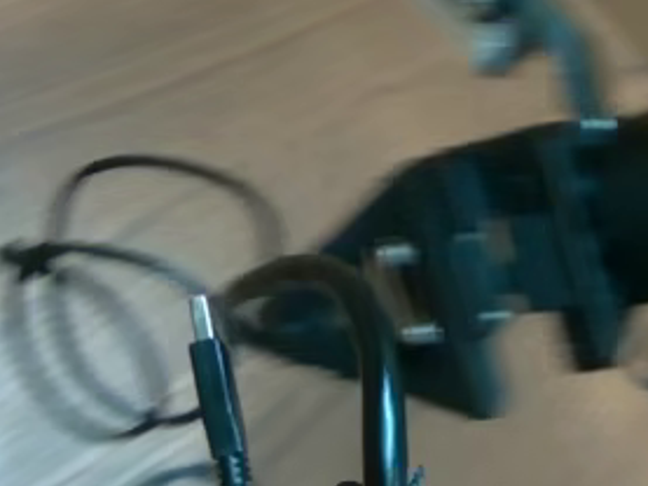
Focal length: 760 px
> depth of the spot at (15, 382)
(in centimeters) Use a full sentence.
The spot at (15, 382) has a depth from the camera of 51.3 cm.
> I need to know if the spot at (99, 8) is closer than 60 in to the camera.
yes
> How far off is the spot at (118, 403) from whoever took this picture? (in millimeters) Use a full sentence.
Seen from the camera, the spot at (118, 403) lies at a depth of 526 mm.
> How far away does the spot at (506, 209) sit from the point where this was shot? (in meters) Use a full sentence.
Looking through the camera, the spot at (506, 209) is about 0.192 m away.
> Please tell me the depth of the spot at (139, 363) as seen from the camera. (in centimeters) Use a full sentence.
The distance between the lens and the spot at (139, 363) is 54.2 cm.
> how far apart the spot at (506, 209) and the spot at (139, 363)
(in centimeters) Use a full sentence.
In the real scene, the spot at (506, 209) and the spot at (139, 363) are separated by 40.1 cm, point to point.
